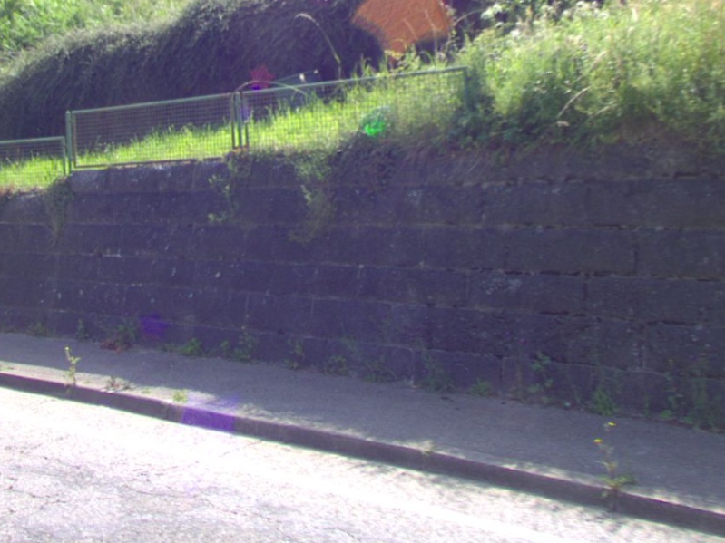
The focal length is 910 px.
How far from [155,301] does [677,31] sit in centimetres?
483

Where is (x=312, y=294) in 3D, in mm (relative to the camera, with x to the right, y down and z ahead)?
(-425, 181, 7550)

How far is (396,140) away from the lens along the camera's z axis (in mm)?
7291

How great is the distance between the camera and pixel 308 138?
7950 millimetres

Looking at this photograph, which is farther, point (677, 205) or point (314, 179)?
point (314, 179)

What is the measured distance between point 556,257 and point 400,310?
1.28 meters

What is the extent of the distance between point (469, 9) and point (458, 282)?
5136 millimetres

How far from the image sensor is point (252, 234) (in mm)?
7911

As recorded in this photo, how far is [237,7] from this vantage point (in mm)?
12098

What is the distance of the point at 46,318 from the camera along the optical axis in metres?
8.99

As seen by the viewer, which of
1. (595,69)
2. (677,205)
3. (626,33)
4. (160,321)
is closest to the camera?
(677,205)

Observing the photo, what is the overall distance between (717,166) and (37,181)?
6.79 meters

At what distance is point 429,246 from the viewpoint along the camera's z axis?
7088 millimetres

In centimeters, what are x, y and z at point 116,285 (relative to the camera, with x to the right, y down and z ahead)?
(-240, 14, 867)

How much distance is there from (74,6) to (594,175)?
1701cm

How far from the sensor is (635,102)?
20.9 feet

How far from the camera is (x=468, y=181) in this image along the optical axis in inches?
273

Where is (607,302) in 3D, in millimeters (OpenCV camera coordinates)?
(1557, 181, 6354)

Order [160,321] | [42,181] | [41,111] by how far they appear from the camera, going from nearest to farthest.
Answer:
[160,321] < [42,181] < [41,111]

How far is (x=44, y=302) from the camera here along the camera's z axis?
913 cm

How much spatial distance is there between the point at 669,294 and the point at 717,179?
2.47 feet

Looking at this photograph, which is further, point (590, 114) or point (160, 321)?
point (160, 321)
